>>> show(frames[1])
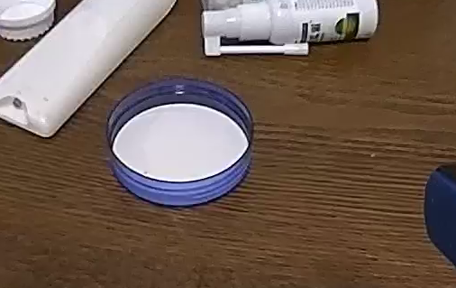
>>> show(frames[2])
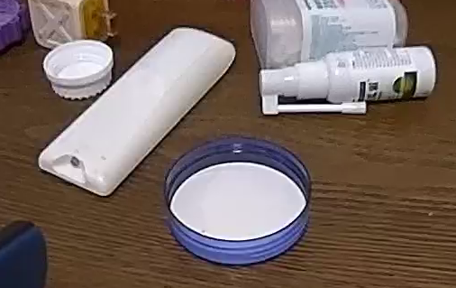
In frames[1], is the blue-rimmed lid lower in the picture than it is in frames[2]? no
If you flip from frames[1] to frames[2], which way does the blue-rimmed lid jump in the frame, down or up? down
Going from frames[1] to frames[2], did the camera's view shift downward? no
